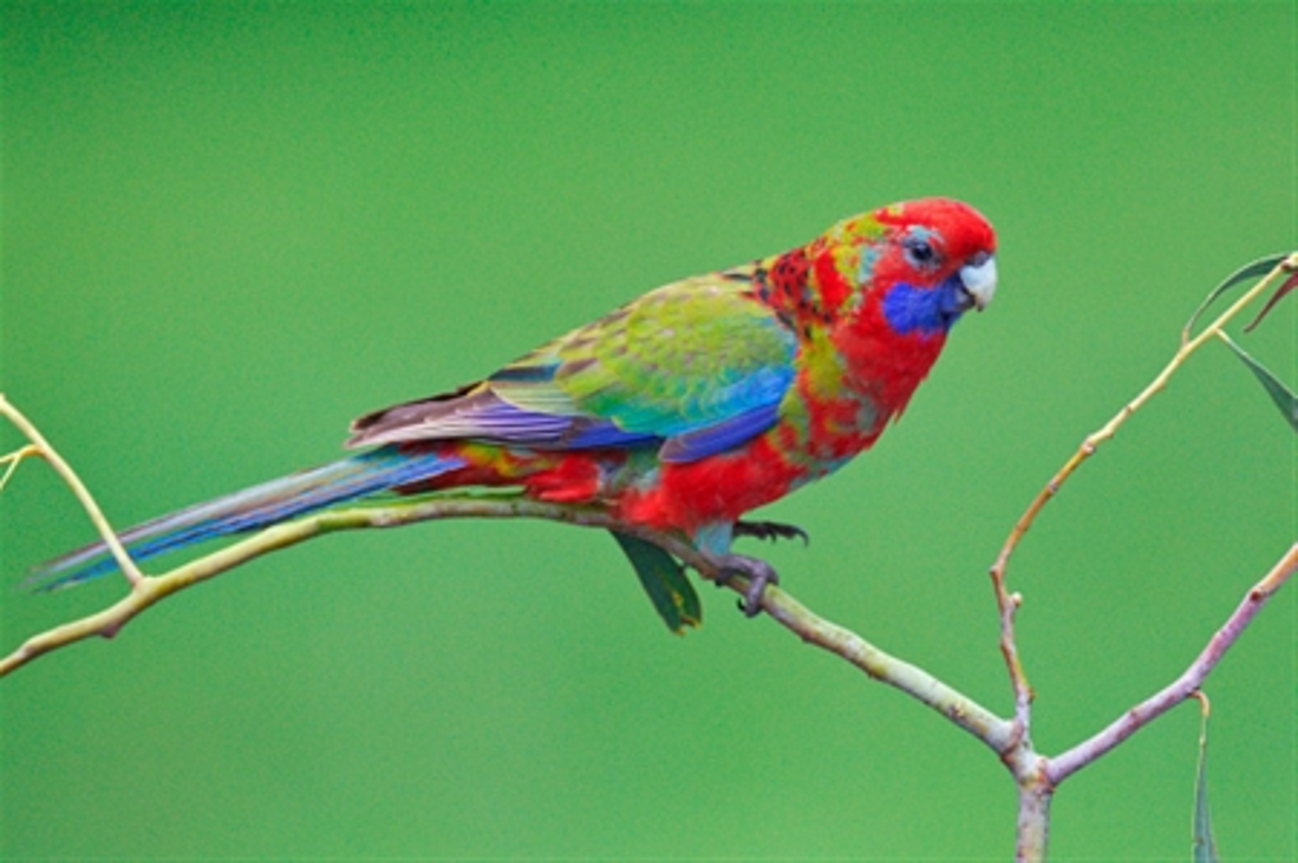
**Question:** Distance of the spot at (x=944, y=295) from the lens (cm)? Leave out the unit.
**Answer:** 76.8

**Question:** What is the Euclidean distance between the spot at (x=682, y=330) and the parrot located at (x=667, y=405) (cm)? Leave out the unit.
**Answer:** 3.1

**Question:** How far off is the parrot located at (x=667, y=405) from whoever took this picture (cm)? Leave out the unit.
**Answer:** 78.5

